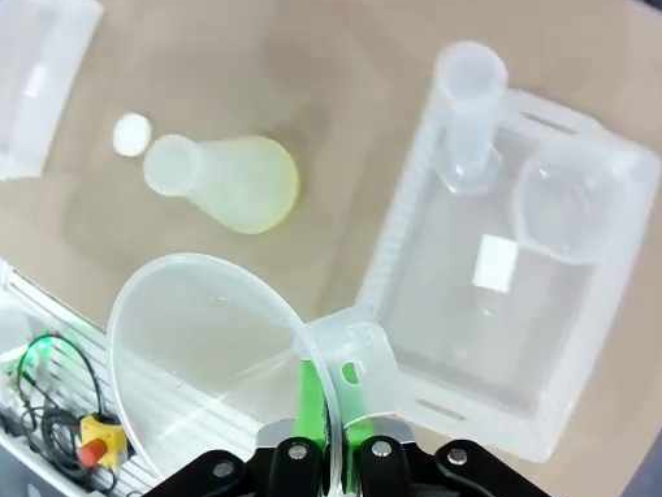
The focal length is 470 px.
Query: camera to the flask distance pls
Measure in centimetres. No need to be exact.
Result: 38
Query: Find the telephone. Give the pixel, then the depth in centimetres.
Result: no telephone in view
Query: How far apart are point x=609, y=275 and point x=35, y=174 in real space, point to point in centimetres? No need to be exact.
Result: 73
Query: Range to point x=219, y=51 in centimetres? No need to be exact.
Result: 52
